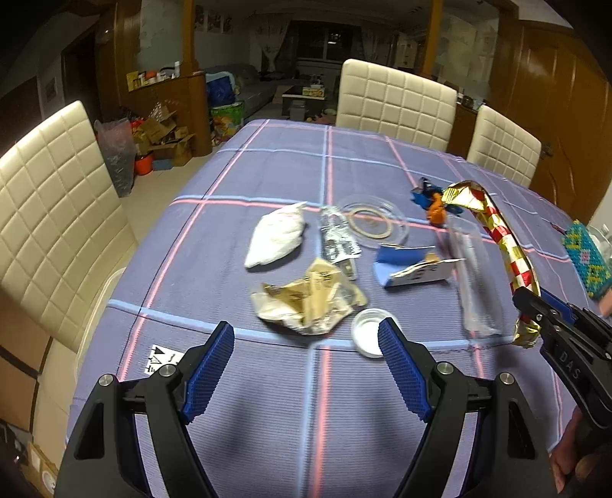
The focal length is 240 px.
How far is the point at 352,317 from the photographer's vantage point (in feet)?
0.618

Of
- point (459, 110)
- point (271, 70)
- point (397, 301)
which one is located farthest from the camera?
point (271, 70)

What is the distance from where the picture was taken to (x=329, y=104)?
3.601m

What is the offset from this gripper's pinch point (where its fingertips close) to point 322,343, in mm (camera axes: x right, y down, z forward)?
(12, 29, 42)

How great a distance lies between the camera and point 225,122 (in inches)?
83.38

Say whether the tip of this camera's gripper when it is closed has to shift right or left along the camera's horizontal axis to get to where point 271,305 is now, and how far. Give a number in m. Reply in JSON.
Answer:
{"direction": "left", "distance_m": 0.025}

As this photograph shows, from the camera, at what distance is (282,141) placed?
428 mm

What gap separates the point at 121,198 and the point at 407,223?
7.330 ft

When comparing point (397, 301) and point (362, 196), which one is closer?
point (397, 301)

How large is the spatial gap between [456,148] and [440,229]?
1933mm

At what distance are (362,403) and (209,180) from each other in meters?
0.334

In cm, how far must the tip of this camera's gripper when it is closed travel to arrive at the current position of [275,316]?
4.0

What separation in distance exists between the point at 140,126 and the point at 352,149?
2186 mm

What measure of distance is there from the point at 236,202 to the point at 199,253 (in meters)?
0.090

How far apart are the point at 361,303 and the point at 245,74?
17.282 feet

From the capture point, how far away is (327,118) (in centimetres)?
300.3

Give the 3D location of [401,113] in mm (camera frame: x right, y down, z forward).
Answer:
(300, -462, 591)

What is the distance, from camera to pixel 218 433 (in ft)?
0.391

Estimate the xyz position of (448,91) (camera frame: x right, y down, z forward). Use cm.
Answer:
(46.1, -54.7, 50.7)

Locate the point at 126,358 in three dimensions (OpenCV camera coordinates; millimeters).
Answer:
(-150, 81, 140)

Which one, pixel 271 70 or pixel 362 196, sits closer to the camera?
pixel 362 196

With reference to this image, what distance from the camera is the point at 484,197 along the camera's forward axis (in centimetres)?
17.7

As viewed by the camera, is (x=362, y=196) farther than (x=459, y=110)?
No

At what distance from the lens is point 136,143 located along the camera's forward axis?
1.559 m

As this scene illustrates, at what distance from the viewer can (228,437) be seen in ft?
0.388

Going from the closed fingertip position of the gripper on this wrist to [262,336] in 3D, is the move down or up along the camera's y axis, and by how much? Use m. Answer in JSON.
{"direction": "down", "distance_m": 0.024}

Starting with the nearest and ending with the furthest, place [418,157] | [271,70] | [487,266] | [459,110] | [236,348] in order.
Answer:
[236,348], [487,266], [418,157], [459,110], [271,70]
